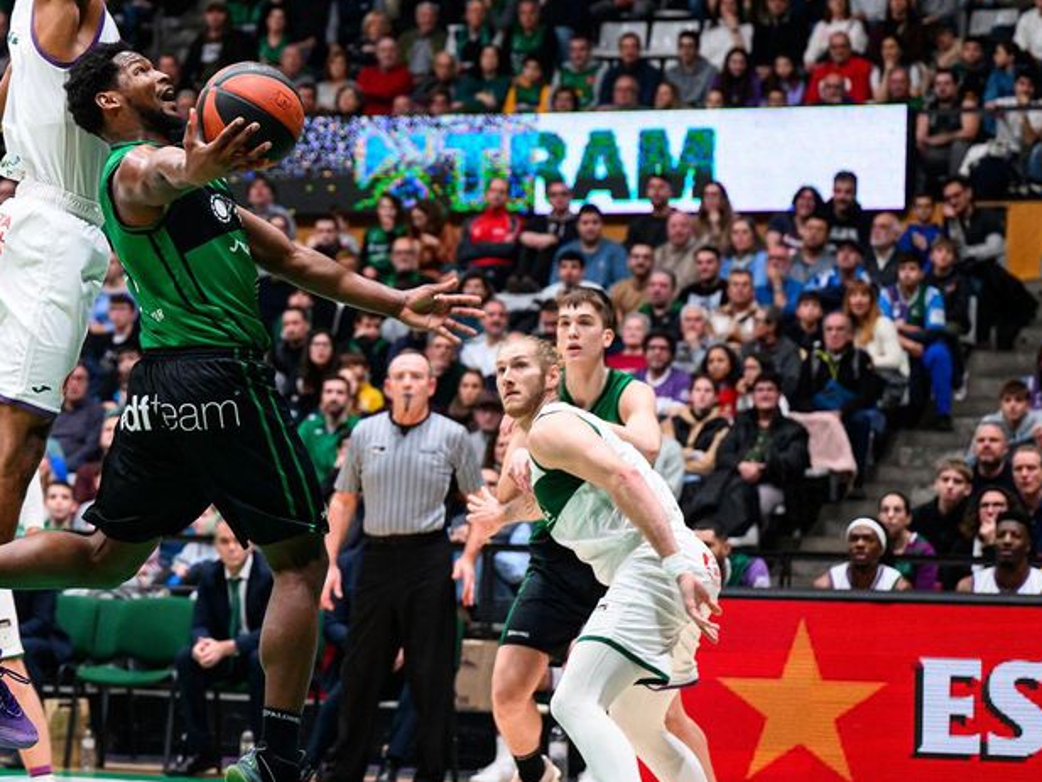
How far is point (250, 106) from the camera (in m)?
7.78
